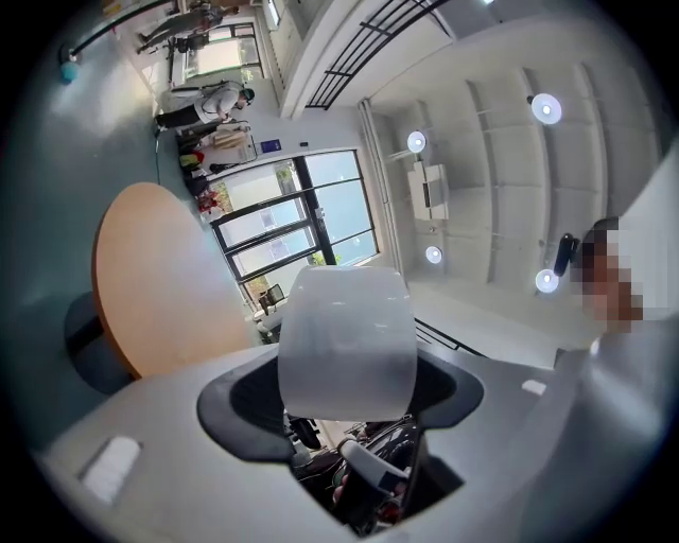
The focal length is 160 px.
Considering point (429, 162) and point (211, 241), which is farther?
point (429, 162)

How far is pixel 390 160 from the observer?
427.2cm

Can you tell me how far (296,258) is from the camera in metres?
4.28

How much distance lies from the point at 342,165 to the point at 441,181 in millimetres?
2807

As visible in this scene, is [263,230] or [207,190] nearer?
[207,190]

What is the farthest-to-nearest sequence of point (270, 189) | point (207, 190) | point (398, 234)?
point (398, 234), point (270, 189), point (207, 190)

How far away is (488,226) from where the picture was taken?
3345 mm

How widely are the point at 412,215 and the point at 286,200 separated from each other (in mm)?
4253

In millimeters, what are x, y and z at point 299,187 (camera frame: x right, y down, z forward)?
(-1086, -2107, 3884)

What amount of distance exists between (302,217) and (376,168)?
265.9cm

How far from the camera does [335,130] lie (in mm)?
3628

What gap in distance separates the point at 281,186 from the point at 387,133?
3.89 meters

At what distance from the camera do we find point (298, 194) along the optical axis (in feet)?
12.82

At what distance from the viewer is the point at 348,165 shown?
4.40 metres

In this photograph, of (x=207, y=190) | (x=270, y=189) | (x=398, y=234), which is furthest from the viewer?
(x=398, y=234)

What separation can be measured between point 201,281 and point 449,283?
5929mm

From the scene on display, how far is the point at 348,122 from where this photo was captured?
12.205 ft

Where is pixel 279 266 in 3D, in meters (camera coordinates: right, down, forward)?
(-1.642, -0.012, 4.114)

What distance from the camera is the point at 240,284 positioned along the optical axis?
3.69m

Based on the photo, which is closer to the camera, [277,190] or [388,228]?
[277,190]

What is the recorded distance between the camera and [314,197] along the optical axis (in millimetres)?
4105

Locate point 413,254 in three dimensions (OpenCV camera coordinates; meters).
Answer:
(2.759, -0.505, 5.811)

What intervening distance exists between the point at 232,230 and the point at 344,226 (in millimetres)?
3067
